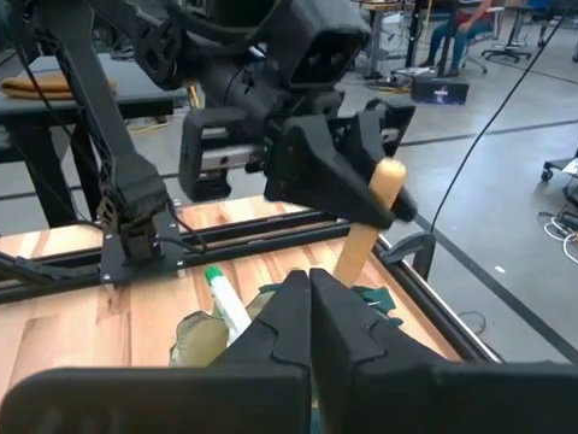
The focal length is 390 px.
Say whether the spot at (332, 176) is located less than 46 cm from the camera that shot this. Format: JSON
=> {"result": true}
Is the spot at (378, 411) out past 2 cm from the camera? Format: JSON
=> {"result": true}
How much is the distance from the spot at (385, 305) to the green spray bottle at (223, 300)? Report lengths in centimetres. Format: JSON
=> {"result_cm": 14.9}
